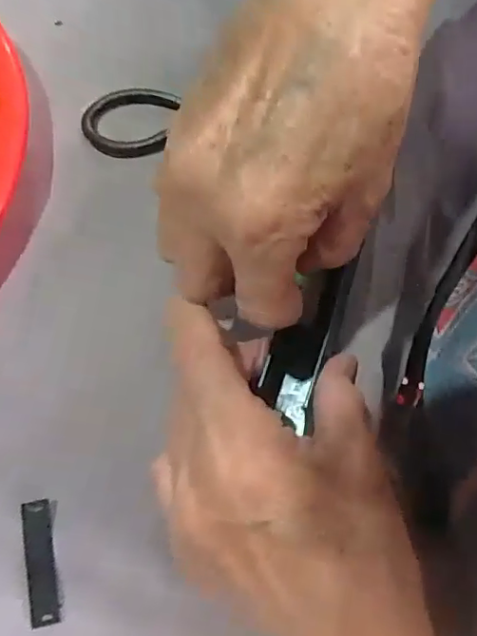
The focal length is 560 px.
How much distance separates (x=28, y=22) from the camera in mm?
328

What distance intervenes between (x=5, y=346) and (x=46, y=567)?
97 millimetres

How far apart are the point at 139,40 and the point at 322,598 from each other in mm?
291

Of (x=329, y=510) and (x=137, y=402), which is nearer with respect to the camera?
(x=329, y=510)

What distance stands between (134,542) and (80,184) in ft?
0.541

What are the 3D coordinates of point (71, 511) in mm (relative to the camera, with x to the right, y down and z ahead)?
(-65, 78, 257)

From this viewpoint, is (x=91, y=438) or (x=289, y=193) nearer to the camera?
(x=289, y=193)

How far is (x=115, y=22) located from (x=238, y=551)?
0.287m

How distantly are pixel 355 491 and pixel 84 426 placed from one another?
0.138m

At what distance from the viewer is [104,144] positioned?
297 mm

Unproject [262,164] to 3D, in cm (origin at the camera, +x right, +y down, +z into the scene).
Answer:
(0.8, -4.3, 15.4)

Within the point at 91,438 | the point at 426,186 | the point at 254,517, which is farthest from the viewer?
the point at 426,186

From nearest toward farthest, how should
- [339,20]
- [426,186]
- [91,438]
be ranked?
[339,20], [91,438], [426,186]

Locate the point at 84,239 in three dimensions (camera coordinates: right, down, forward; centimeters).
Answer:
(-7.2, -4.1, 28.9)

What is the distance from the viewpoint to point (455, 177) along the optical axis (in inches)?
13.45

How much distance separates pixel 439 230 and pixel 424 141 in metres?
0.059

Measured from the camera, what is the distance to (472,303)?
300 millimetres

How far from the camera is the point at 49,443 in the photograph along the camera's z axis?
271mm

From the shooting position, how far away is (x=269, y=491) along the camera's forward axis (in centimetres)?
17.3

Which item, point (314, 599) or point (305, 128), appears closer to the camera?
point (305, 128)

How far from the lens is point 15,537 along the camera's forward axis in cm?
25.9

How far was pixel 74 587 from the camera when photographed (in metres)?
0.249

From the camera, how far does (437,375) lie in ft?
1.002
